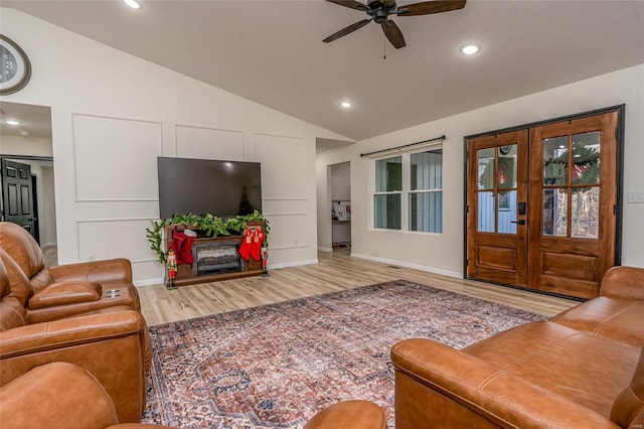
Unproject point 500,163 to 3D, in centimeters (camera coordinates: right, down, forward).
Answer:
(238, -68, 411)

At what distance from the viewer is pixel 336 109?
16.8 ft

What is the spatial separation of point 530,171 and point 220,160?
4289 mm

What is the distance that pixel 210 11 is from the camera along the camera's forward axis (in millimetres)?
3262

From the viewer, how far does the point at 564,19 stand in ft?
8.59

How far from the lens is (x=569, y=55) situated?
9.93 feet

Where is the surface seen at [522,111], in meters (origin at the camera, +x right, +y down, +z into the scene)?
(2.53, -1.30, 3.88)

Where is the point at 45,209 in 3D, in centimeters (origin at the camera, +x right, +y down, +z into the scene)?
(-755, -12, 842)

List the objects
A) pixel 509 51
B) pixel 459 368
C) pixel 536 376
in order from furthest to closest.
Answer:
pixel 509 51, pixel 536 376, pixel 459 368

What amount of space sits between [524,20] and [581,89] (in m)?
1.34

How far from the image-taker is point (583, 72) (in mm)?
3240

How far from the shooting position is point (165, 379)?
198cm

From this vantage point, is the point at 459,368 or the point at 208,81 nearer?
the point at 459,368

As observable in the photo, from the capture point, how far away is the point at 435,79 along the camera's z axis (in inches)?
149

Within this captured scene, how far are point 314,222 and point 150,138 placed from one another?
311 cm

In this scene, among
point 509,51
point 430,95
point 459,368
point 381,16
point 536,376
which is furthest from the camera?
point 430,95

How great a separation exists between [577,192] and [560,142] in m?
0.60

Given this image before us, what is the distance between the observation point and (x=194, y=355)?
2.29m

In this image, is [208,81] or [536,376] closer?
[536,376]

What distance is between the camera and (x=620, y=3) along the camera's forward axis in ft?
7.88

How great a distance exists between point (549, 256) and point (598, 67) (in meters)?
2.06

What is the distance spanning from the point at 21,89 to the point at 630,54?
666 centimetres

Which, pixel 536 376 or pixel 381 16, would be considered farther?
pixel 381 16
